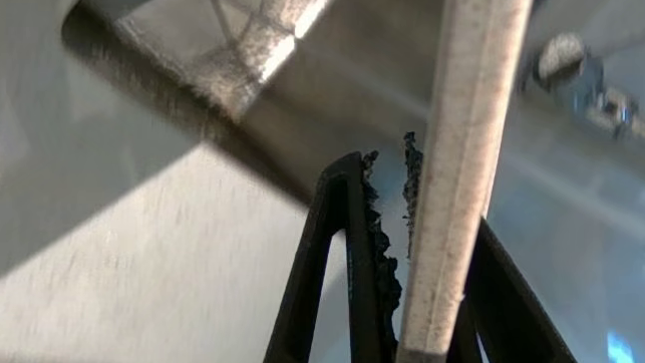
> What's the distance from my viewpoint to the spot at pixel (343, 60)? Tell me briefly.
Depth: 26.7 inches.
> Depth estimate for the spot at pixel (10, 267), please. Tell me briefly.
Roughly 12.6 inches.
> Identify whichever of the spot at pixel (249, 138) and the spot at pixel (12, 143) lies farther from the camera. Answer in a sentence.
That's the spot at pixel (249, 138).
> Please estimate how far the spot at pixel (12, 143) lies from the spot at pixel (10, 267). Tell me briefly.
Around 2.8 inches, point to point.
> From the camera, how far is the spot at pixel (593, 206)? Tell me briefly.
About 25.2 inches.
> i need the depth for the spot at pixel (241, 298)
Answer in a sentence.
The depth is 19.7 inches.
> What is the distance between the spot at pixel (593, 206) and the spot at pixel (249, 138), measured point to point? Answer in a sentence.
That's roughly 14.0 inches.
